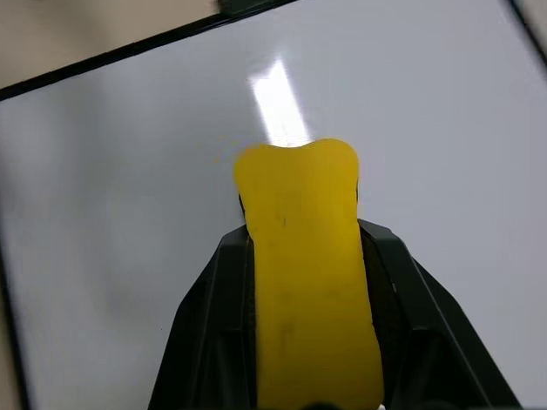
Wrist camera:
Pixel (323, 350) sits 2.8 inches from the camera.
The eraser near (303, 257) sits 3.1 inches from the camera.
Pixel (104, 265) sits 4.4 inches from the camera.
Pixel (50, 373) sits 4.2 inches from the camera.
